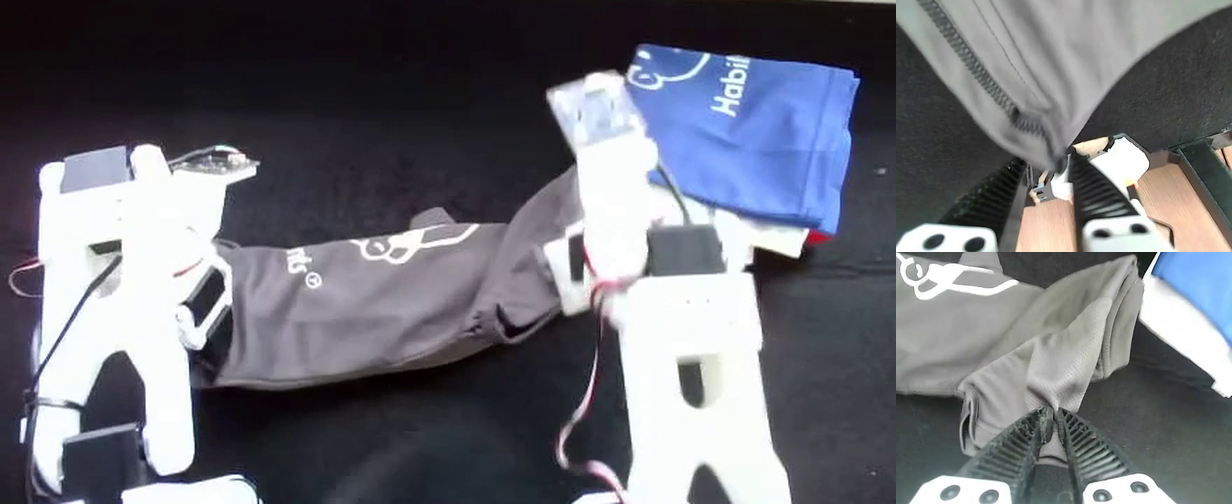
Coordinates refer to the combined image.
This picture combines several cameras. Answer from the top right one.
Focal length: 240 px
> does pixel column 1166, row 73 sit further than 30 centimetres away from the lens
No
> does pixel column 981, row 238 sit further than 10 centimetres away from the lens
No
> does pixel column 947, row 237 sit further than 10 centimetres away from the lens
No
